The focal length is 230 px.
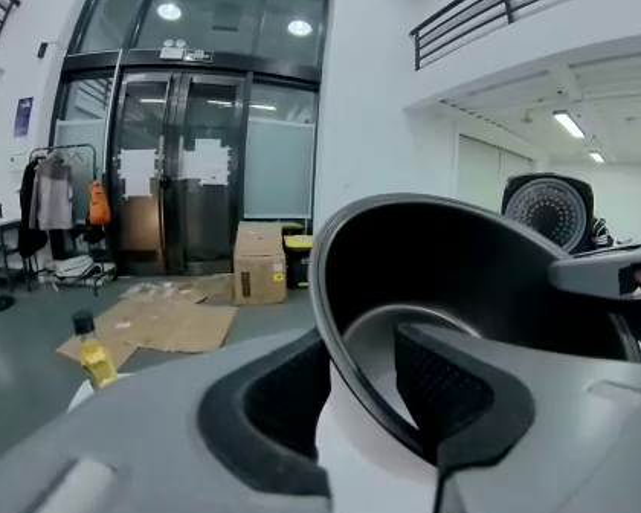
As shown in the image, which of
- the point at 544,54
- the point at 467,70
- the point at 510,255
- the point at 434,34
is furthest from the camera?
the point at 434,34

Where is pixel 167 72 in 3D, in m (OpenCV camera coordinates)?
(-1.915, -2.032, 1.960)

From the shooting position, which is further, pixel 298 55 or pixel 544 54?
pixel 298 55

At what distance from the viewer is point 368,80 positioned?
2.38 metres

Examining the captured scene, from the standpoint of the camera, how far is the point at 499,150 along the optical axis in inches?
140.06

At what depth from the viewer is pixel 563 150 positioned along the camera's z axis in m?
3.31

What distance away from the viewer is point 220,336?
5.657 ft

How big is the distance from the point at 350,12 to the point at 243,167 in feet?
8.34

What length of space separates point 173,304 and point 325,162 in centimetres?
222.9

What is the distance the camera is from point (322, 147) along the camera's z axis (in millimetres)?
2549

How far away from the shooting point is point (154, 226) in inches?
98.07

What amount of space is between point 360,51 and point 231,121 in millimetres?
1915

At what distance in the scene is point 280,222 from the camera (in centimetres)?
296.8

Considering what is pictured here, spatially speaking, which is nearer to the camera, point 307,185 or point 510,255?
point 510,255

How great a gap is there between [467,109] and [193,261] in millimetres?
4655

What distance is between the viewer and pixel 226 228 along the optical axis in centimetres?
276.0

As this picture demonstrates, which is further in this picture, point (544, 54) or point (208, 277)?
point (208, 277)

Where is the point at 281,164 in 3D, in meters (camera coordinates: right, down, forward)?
(-0.517, -1.150, 2.754)

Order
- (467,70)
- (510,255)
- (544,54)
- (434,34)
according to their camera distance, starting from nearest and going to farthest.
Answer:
(510,255), (544,54), (467,70), (434,34)

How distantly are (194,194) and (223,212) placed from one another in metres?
0.41

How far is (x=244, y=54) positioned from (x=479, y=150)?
13.884 ft

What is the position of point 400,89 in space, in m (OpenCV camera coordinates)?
(1.066, -2.308, 2.517)

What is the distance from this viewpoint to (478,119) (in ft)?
9.99
